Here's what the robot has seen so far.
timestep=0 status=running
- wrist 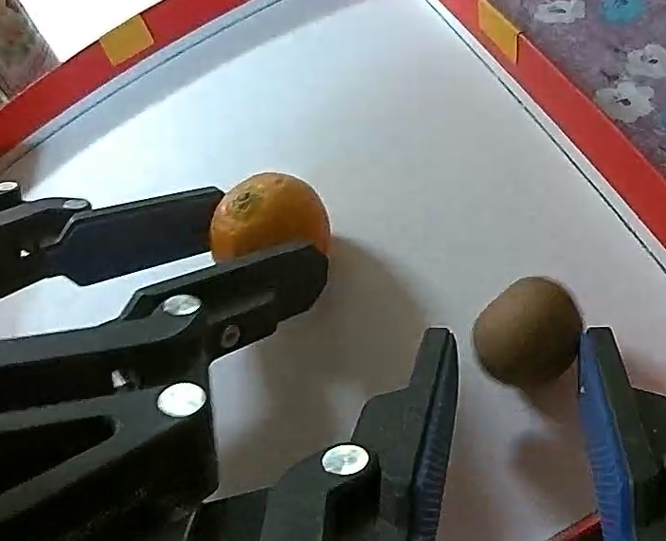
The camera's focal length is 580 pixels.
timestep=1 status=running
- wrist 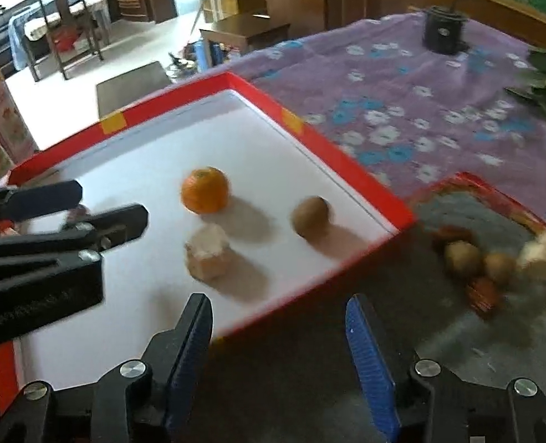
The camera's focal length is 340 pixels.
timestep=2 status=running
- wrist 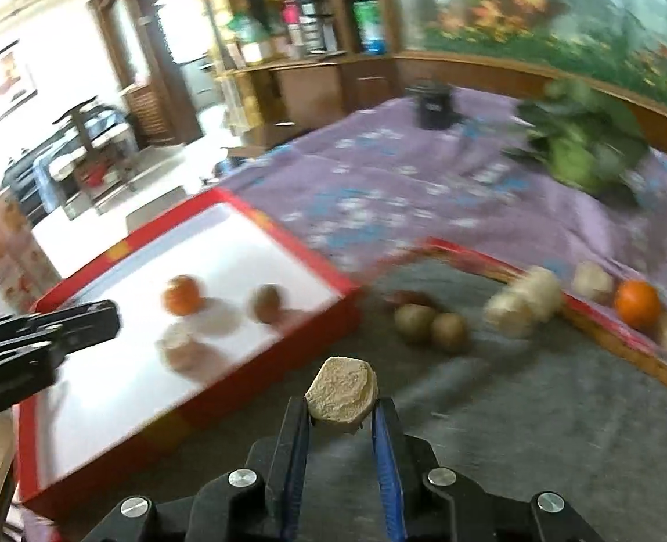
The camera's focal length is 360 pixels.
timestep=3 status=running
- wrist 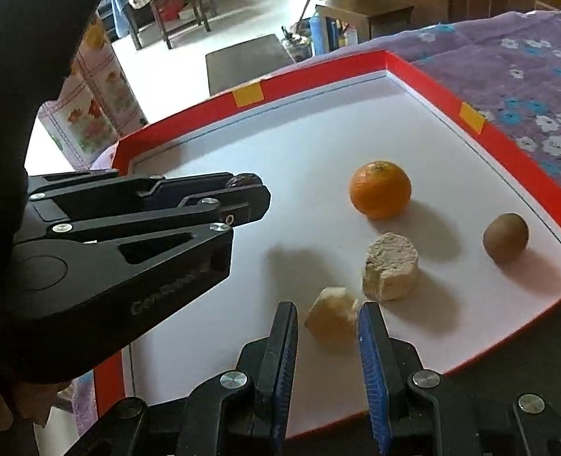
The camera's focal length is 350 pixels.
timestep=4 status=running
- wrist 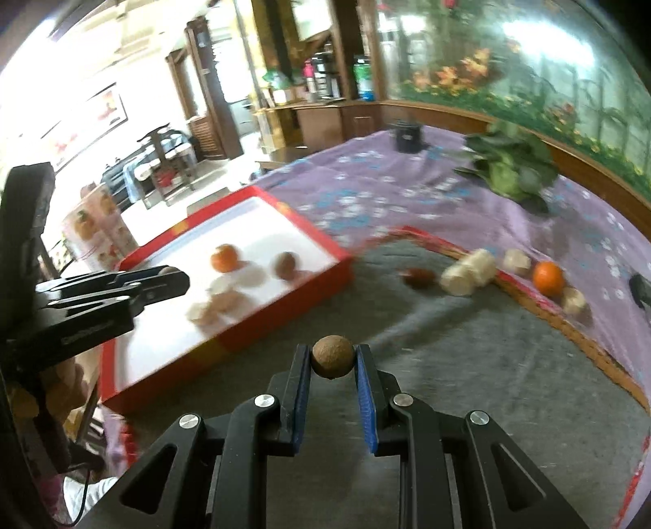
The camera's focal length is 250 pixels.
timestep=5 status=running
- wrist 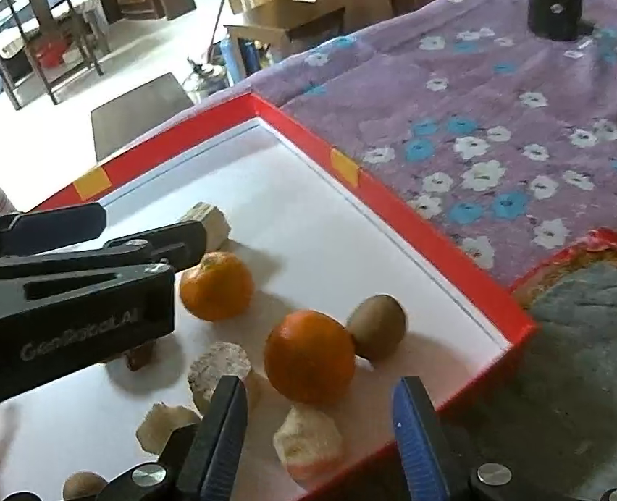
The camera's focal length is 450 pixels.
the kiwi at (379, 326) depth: 6.5 inches.
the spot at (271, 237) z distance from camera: 9.4 inches.
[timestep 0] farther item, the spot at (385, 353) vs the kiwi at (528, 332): The spot at (385, 353).
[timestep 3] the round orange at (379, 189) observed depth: 6.8 inches.
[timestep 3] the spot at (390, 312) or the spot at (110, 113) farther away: The spot at (110, 113).
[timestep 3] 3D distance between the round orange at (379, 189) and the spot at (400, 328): 2.8 inches.
